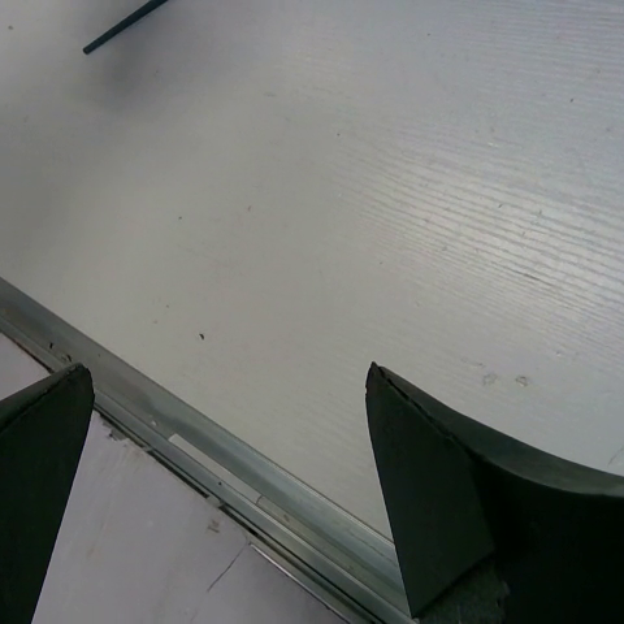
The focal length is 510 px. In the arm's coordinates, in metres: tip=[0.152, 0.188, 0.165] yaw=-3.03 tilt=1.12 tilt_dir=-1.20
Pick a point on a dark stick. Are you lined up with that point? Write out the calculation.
Dark stick: pixel (133, 20)
Going straight down, the gripper lands at: (364, 391)
Error right in the picture ≈ -0.175 m
Error up in the picture ≈ 0.292 m
Picture right, in the arm's axes = (cos(yaw), sin(yaw)) = (cos(-3.03), sin(-3.03)) = (-0.994, -0.111)
Picture up, in the arm's axes = (-sin(yaw), cos(yaw)) = (0.111, -0.994)
Move = error right × picture right + error up × picture up = -0.175 × (-0.994, -0.111) + 0.292 × (0.111, -0.994) = (0.206, -0.271) m
New position = tip + move = (0.152, 0.188) + (0.206, -0.271) = (0.358, -0.083) m
Length of the move = √(0.206² + (-0.271)²) = 0.340 m
Lined up (within 0.02 m)? 0.340 ≥ 0.02, so no
